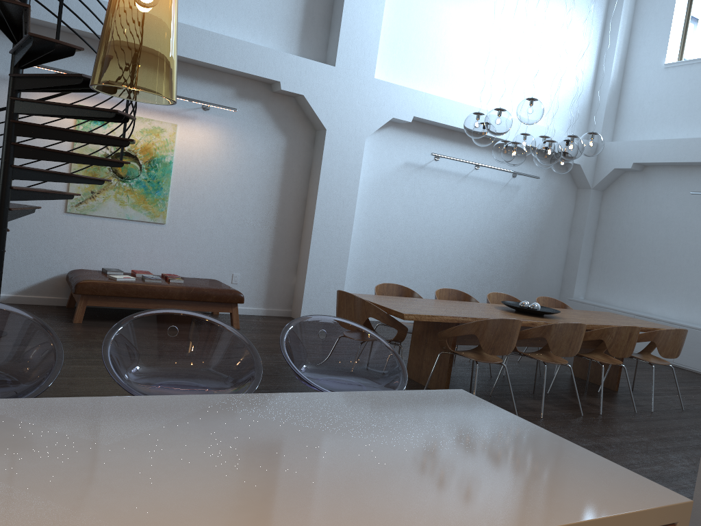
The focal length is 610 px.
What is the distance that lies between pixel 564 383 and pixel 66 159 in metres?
5.49

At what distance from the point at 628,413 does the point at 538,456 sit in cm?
464

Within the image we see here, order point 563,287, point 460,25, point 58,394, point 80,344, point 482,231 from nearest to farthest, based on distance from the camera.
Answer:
point 58,394
point 80,344
point 460,25
point 482,231
point 563,287

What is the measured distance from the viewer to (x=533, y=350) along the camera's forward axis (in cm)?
843

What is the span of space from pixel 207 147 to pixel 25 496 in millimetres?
6740

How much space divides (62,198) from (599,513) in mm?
5828

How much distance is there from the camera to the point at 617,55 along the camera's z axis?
408 inches

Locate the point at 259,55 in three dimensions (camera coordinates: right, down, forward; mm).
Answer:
(-1103, -2499, 7327)

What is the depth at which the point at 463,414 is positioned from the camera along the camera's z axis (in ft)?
6.49

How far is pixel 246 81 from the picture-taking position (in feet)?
24.9

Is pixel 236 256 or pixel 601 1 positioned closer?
pixel 236 256

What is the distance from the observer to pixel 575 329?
5233mm

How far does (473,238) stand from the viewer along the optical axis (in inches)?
383

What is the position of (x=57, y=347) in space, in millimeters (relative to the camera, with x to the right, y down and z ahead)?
(-910, 263, 1887)

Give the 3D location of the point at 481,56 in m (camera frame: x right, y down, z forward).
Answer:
(2.02, -3.17, 9.33)

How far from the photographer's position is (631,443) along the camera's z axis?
4.80 m

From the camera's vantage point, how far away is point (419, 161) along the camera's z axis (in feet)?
29.6

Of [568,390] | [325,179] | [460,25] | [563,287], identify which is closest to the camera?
[568,390]

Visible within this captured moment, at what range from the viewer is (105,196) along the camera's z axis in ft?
22.8

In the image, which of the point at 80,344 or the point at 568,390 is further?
the point at 568,390

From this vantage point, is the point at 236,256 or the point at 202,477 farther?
the point at 236,256

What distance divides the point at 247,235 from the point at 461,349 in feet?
10.2

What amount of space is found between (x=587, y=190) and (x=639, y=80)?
1990mm
